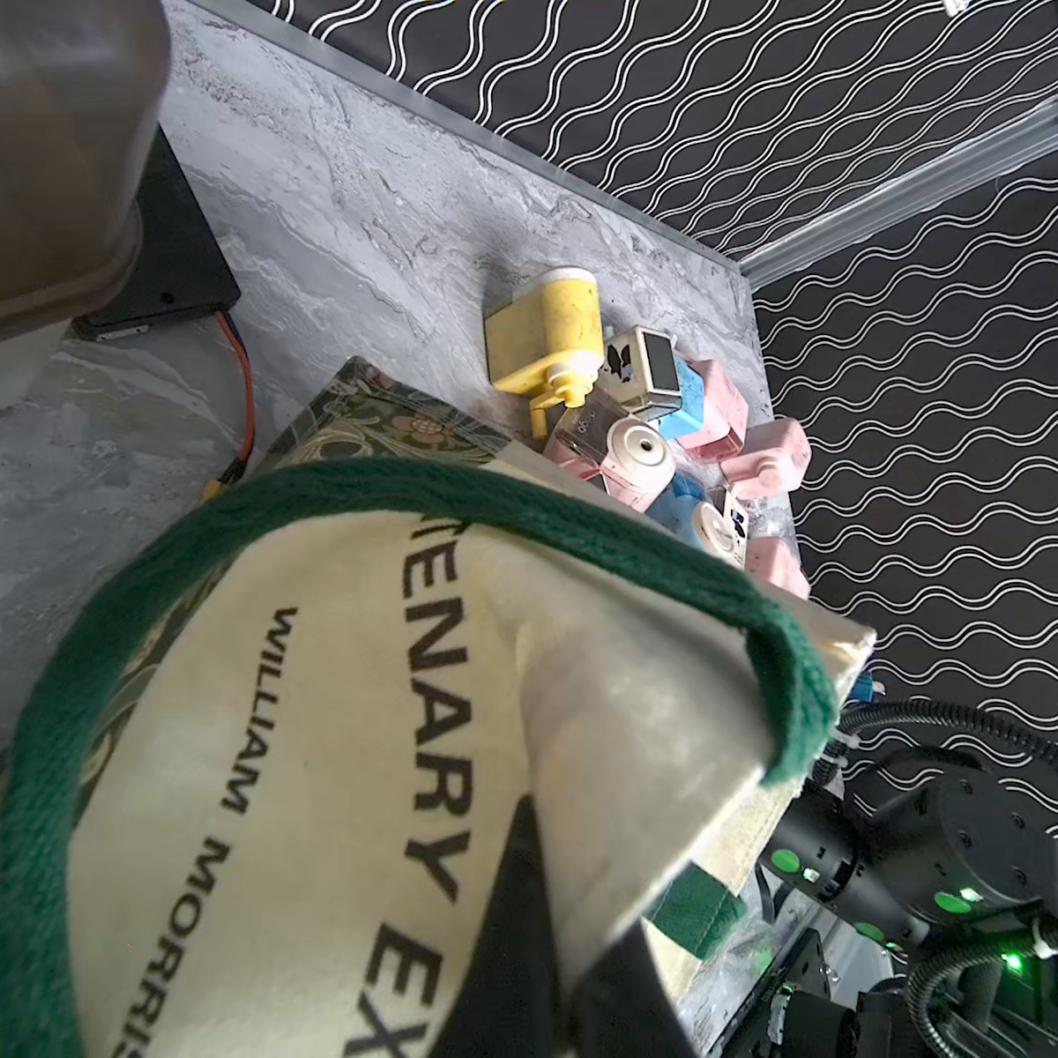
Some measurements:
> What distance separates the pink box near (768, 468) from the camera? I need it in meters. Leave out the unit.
0.631
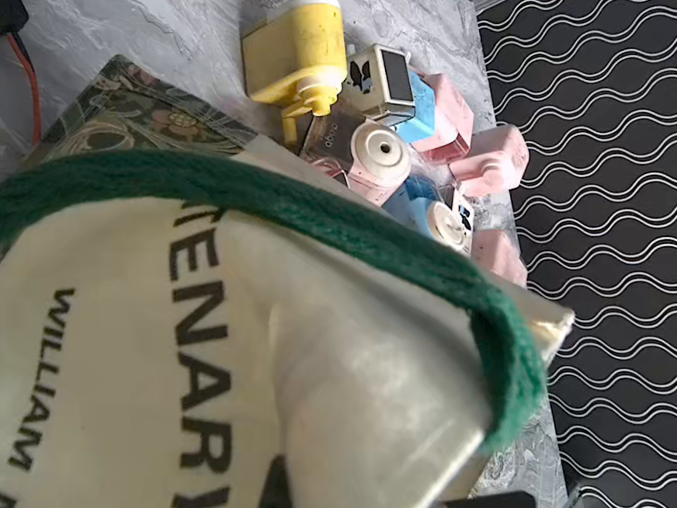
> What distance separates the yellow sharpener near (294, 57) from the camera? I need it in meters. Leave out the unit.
0.407
